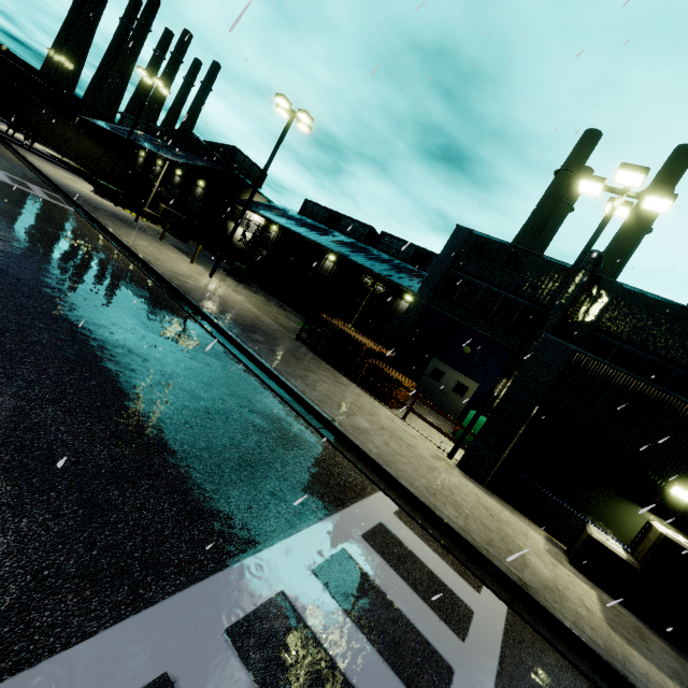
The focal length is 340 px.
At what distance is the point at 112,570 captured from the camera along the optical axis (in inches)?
123

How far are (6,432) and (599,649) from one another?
9.13 meters

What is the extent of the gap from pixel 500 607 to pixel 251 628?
4.64 m

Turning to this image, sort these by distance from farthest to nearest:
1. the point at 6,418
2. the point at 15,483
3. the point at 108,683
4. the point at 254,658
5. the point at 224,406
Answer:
the point at 224,406 > the point at 6,418 > the point at 15,483 > the point at 254,658 > the point at 108,683

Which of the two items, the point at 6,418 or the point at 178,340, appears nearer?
the point at 6,418

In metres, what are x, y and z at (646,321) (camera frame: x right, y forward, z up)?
(13.90, 15.80, 1.01)

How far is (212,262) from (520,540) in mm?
26775

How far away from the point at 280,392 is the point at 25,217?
11056mm

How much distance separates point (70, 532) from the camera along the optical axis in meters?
3.23

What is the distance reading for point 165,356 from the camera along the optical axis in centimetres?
773

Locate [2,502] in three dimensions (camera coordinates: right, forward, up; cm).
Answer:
(-313, 315, -145)

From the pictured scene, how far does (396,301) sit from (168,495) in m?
27.4

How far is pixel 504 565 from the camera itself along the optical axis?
259 inches

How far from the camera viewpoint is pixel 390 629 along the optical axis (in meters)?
4.18

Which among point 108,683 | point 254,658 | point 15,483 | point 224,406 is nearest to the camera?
point 108,683

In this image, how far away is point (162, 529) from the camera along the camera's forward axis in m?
3.77

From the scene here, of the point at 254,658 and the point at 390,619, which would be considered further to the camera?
the point at 390,619

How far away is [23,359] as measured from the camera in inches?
200

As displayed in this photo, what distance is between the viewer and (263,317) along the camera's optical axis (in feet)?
55.6

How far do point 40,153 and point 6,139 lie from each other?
15.5ft

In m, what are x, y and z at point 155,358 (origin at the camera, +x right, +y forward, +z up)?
(-4.05, 7.38, -0.31)

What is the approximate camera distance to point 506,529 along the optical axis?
27.7 feet

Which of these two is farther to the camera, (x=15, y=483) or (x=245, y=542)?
(x=245, y=542)
